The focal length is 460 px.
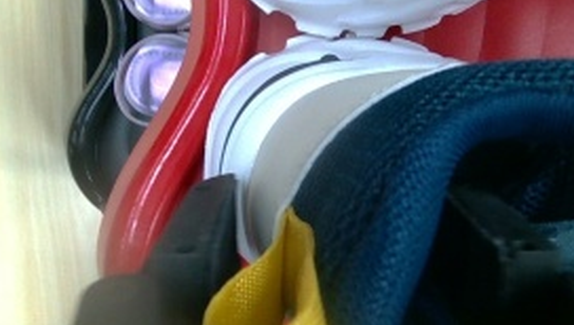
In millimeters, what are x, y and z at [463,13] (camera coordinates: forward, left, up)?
(141, -54, 45)

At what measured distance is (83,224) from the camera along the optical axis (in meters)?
0.441

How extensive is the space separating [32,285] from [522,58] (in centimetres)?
45.4

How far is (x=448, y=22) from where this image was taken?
5.59 inches

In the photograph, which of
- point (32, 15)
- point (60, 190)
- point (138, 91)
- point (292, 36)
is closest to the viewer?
point (292, 36)

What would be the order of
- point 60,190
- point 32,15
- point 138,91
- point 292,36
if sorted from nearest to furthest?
1. point 292,36
2. point 138,91
3. point 32,15
4. point 60,190

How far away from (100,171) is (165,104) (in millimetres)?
215

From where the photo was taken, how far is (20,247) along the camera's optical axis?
1.379 feet

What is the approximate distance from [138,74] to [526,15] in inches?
9.60

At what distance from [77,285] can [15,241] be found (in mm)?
72

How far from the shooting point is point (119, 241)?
0.145 metres

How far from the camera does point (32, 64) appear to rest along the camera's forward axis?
1.296 feet

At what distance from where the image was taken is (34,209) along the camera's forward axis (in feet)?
1.374

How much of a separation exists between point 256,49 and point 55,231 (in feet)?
1.201

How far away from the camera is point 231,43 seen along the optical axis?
14.4cm

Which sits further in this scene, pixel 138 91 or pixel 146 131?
pixel 138 91

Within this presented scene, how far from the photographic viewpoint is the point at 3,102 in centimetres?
39.1

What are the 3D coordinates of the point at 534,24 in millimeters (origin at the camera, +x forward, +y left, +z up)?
(140, -75, 42)

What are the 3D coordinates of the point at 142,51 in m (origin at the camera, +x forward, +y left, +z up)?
(0.311, 0.097, 0.074)

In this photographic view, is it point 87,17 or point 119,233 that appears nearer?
point 119,233

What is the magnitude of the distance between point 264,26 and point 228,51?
0.045 feet

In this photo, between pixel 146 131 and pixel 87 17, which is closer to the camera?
pixel 146 131

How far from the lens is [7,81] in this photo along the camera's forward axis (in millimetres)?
390
